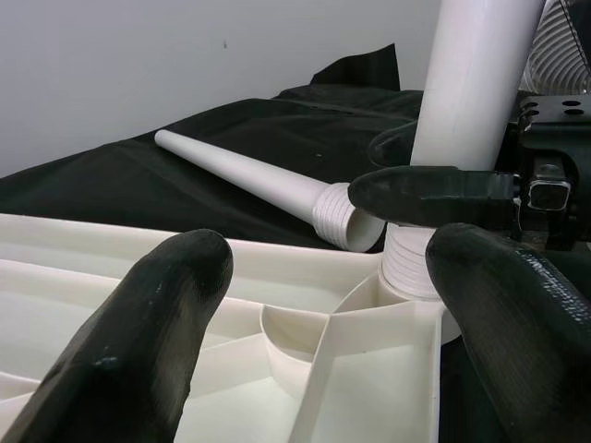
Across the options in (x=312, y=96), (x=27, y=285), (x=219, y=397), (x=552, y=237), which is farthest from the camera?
(x=312, y=96)

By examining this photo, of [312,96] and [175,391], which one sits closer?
[175,391]

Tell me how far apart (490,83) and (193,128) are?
53.6cm

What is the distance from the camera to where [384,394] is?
0.190 meters

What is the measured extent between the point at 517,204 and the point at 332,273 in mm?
137

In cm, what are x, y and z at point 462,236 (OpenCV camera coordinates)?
(3.8, 0.4, 8.9)

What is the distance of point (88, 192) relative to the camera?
0.446 m

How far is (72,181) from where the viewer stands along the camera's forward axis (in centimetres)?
46.9

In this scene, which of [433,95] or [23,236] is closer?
[433,95]

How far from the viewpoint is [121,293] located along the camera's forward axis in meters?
0.066

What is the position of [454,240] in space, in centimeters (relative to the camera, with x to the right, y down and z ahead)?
(3.6, 0.5, 9.1)

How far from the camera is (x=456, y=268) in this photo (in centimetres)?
8.7

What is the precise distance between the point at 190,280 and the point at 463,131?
11.9 centimetres

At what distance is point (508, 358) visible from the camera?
68 mm

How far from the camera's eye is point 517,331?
0.216 feet

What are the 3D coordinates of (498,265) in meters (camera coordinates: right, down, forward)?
(0.038, 0.009, 0.073)

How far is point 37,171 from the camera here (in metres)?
0.483

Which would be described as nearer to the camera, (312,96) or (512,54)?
(512,54)

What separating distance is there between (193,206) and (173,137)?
0.482ft

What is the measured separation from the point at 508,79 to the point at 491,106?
0.036 ft

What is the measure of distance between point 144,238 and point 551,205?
28.3cm

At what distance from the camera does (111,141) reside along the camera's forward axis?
0.536 meters

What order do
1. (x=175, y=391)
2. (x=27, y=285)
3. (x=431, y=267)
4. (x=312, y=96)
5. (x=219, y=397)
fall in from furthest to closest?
(x=312, y=96)
(x=27, y=285)
(x=219, y=397)
(x=431, y=267)
(x=175, y=391)
